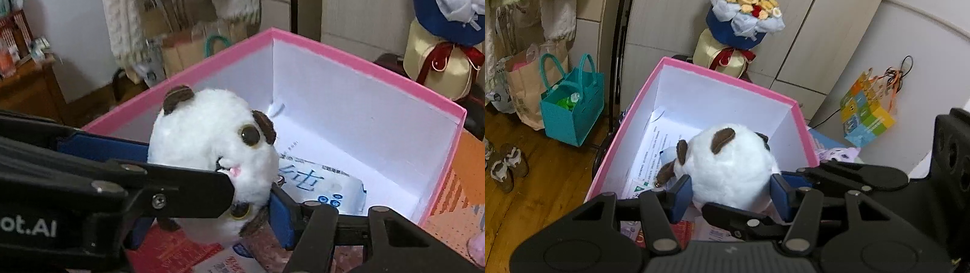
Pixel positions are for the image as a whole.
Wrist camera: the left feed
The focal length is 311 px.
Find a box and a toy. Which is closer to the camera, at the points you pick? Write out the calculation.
Box: at (358, 97), depth ~ 25.9 cm
Toy: at (210, 146), depth ~ 12.3 cm
Comparison: 12.3 < 25.9
Answer: toy
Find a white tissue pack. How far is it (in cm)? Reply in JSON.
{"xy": [321, 187], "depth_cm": 23.1}
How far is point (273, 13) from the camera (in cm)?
115.3
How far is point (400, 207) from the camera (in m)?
0.24
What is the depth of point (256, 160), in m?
0.12
